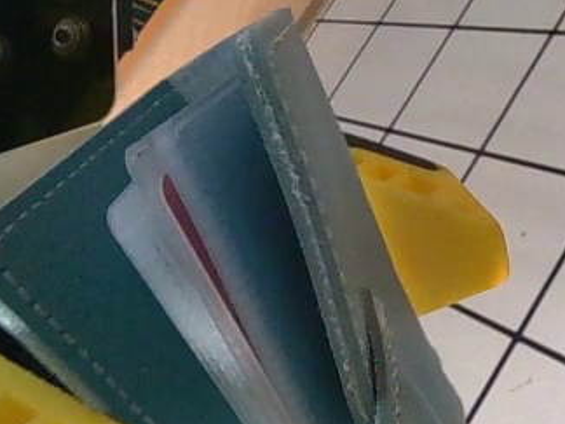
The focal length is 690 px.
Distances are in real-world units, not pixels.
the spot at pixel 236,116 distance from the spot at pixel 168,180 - 1.3 cm
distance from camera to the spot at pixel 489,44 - 49.9 cm
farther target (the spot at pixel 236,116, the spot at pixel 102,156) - The spot at pixel 102,156
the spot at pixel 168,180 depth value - 9.7 cm
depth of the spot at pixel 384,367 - 8.9 cm
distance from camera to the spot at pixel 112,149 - 11.9 cm
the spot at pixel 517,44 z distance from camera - 47.9 cm
